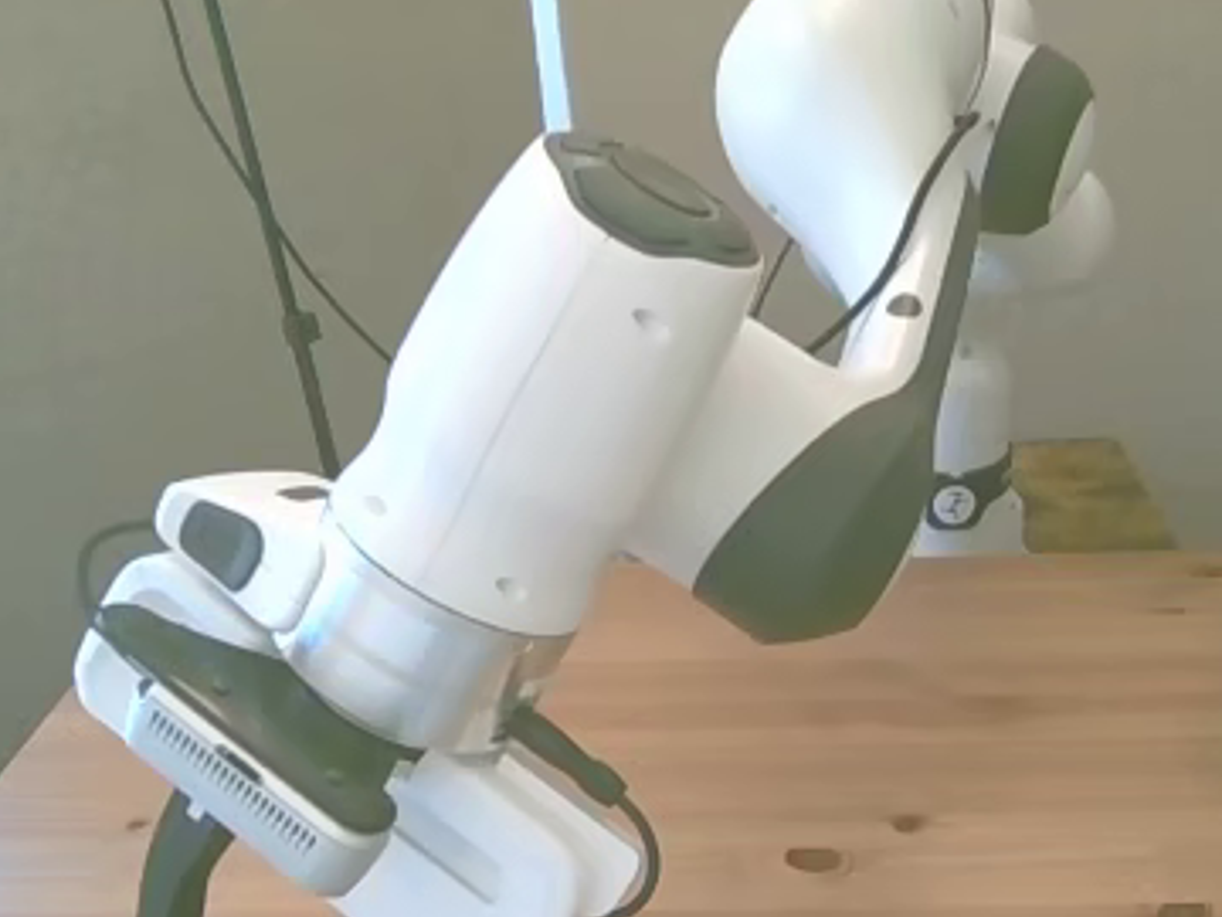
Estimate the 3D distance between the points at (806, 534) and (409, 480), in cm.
13.3
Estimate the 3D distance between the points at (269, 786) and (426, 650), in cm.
9.4
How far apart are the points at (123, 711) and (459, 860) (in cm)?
13.3
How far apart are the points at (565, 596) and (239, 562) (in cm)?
10.1
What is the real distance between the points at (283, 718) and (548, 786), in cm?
9.2
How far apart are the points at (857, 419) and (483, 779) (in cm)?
17.3
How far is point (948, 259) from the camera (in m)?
0.543
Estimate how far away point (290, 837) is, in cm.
43.8
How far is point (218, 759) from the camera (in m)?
0.442
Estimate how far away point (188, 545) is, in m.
0.413
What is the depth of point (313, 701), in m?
0.410
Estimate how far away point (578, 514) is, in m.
0.377
